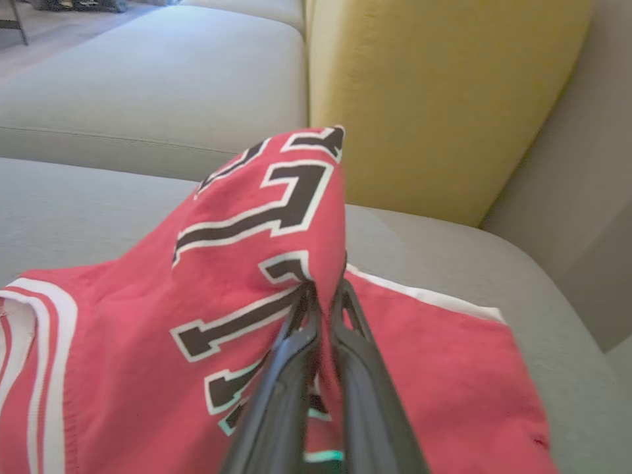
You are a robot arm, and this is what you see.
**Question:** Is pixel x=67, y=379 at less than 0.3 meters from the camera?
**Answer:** Yes

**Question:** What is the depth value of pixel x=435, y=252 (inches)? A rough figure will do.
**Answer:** It's roughly 15 inches from the lens.

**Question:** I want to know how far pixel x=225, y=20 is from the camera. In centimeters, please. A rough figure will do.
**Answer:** 117 centimeters.

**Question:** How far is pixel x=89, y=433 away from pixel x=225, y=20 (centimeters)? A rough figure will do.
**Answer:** Estimated: 135 centimeters.

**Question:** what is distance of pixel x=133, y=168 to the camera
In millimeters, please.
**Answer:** Roughly 519 millimeters from the viewpoint.

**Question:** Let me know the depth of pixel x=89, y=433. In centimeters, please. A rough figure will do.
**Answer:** That's 12 centimeters.

